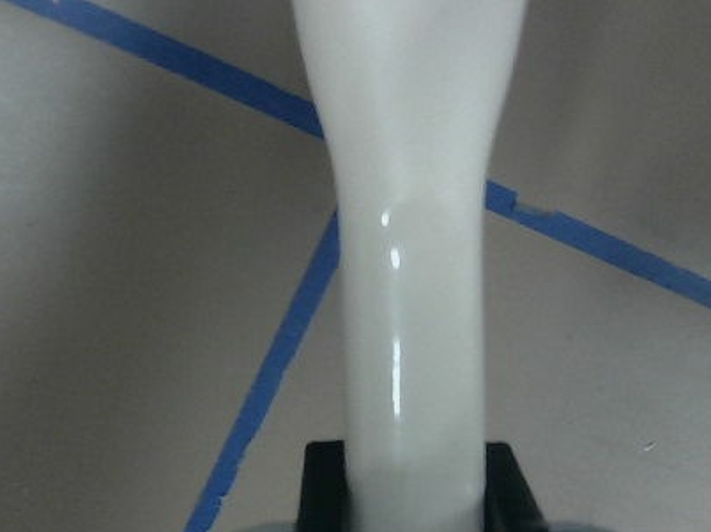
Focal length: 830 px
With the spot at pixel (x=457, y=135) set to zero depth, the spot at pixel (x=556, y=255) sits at 17.3 cm.
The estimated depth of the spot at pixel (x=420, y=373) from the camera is 13.5 cm.
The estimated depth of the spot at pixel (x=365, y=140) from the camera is 13.7 cm.
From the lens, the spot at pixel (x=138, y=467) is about 31.5 cm away.
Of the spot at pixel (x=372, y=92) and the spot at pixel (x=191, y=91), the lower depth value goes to the spot at pixel (x=372, y=92).
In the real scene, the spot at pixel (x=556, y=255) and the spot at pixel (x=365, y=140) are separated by 18.9 cm, point to point.
